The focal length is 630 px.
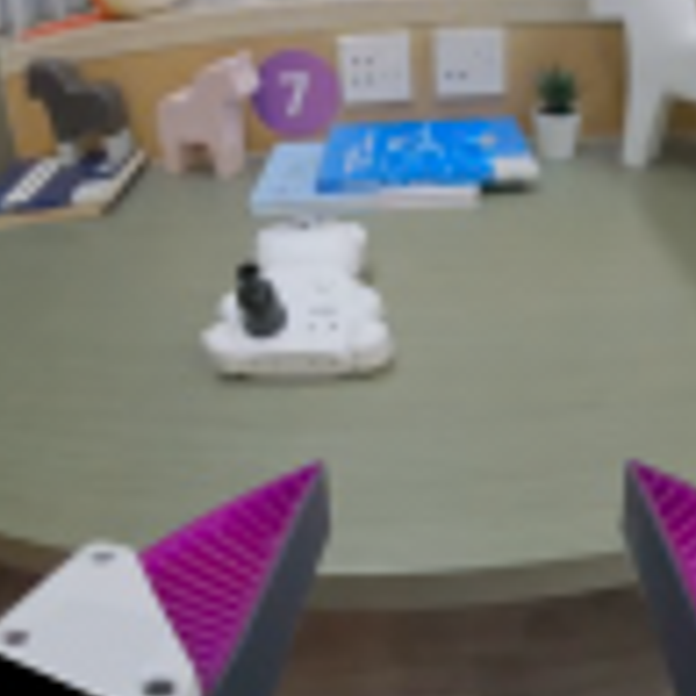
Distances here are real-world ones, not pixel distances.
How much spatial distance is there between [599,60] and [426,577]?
0.656 m

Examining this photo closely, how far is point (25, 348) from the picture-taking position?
1.687 feet

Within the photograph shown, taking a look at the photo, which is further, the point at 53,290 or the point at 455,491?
the point at 53,290

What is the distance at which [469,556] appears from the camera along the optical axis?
1.068 ft

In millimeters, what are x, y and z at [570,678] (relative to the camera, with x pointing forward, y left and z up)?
(914, -337, -583)

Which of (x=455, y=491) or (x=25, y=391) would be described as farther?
(x=25, y=391)

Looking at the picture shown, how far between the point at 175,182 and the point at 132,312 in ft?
0.925

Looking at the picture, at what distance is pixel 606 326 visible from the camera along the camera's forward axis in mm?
453

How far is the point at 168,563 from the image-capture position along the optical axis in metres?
0.115

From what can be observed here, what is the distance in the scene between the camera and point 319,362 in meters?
0.438

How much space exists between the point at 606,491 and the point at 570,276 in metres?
0.229

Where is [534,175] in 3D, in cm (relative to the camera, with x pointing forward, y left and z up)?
(62.1, -19.4, 17.9)

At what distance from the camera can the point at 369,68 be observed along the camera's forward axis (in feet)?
2.343

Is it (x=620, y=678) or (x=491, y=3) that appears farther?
(x=620, y=678)

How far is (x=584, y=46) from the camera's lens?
2.197 ft

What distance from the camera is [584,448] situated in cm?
36.7

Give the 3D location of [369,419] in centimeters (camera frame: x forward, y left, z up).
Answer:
(41.6, -1.3, -4.8)

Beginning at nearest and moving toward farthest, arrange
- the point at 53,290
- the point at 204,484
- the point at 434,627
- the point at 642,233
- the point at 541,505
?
the point at 541,505 → the point at 204,484 → the point at 642,233 → the point at 53,290 → the point at 434,627

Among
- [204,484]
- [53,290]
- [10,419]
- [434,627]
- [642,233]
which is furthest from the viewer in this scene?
[434,627]

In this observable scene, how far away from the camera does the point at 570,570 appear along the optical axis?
31.9 centimetres

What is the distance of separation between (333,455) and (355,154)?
414mm

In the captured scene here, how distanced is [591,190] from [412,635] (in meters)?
0.817

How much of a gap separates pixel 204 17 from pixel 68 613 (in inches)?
30.22
